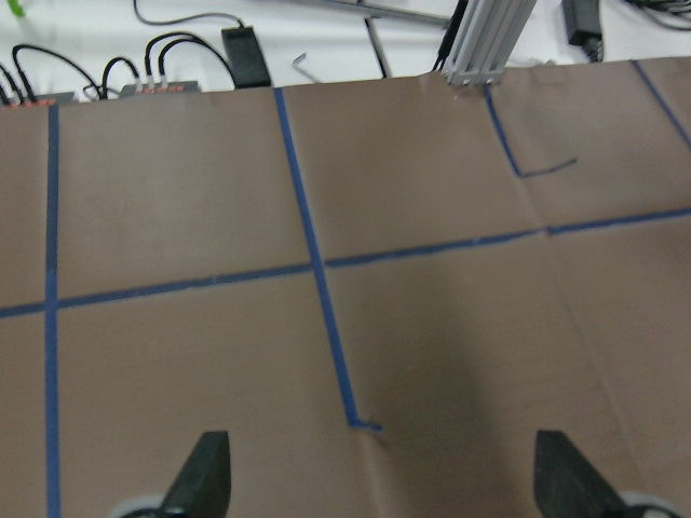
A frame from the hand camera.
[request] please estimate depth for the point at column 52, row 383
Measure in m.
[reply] 0.423 meters.
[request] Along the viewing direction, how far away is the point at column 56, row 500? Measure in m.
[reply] 0.383 meters.
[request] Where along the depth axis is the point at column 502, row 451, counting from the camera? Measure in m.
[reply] 0.422 meters.
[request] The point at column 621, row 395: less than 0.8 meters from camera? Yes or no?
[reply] Yes.
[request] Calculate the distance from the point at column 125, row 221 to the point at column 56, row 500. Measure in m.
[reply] 0.227 meters.
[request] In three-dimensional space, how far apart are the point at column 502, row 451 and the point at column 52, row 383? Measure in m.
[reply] 0.385 meters.
